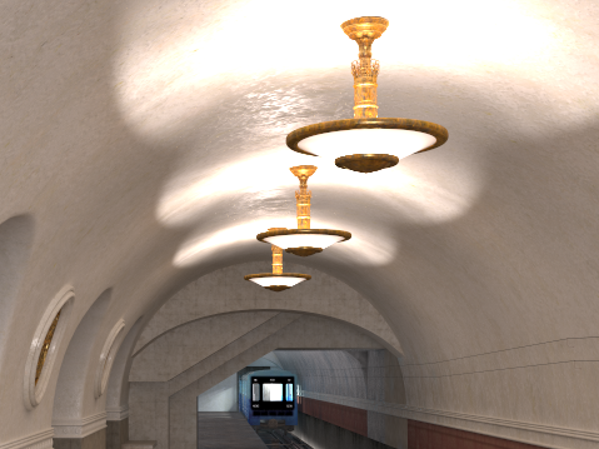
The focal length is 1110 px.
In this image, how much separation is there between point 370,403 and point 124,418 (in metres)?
7.74

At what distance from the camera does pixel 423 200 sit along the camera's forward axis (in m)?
12.4

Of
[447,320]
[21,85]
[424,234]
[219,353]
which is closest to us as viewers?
[21,85]

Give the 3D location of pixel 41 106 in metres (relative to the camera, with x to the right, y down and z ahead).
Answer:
(-1.38, -0.63, 5.87)

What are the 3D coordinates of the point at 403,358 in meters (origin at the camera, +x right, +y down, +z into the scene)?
(1.99, 2.59, 21.61)

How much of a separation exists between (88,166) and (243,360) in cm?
1618

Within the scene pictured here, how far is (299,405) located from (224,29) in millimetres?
43583

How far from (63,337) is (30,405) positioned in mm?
1542

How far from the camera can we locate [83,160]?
7478 mm

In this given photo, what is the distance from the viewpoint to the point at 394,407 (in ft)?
76.9

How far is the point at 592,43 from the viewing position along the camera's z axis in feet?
22.5

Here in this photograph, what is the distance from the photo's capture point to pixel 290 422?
158ft

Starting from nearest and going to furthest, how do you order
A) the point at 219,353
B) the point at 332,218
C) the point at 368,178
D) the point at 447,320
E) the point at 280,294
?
the point at 368,178
the point at 332,218
the point at 447,320
the point at 280,294
the point at 219,353

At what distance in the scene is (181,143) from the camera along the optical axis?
9.14 meters

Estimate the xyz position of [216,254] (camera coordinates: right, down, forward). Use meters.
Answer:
(-1.39, 0.50, 18.61)

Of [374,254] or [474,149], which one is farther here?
[374,254]

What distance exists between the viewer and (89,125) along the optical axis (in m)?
6.89

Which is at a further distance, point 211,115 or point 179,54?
point 211,115

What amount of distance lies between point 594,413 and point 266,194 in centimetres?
456

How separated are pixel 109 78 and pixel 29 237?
1.90m

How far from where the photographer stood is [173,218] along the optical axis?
12582 mm

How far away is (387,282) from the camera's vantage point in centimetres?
1842

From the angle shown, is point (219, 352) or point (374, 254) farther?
point (219, 352)
